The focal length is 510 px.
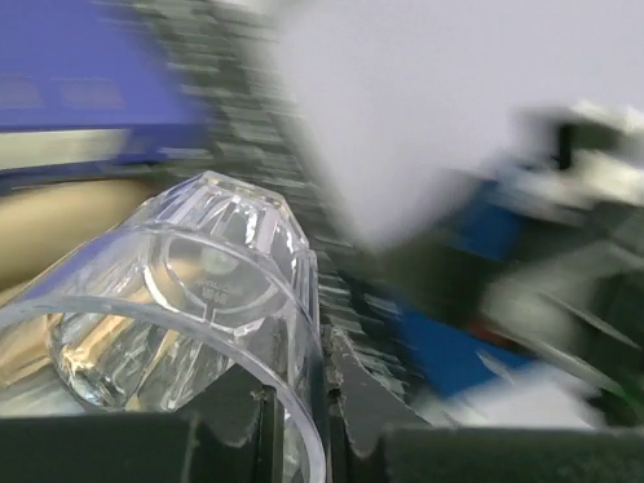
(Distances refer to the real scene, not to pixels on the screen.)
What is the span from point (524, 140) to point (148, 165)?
527mm

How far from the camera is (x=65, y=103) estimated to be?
440 millimetres

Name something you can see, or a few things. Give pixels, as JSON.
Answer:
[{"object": "glass wall", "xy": [195, 301]}]

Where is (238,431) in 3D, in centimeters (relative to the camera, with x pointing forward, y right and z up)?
(6.8, -1.2, -2.6)

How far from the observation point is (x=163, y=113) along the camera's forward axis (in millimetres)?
519

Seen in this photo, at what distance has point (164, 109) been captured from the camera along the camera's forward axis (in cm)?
52.2

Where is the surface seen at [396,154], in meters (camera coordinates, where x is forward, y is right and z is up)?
(0.869, 0.126, 0.148)

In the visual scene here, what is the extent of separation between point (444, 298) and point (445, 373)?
20.82 inches

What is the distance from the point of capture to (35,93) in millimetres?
424

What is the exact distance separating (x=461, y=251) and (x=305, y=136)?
0.548 meters

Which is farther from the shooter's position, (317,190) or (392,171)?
(392,171)

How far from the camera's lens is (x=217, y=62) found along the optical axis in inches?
29.07

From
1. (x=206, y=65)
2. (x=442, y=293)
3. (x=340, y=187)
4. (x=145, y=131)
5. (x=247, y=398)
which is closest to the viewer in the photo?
(x=247, y=398)

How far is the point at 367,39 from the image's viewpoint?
34.15 inches

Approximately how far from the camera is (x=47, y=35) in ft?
1.555

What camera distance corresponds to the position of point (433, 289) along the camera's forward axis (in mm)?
310

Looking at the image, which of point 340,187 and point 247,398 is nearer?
point 247,398

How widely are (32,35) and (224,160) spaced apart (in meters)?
0.256
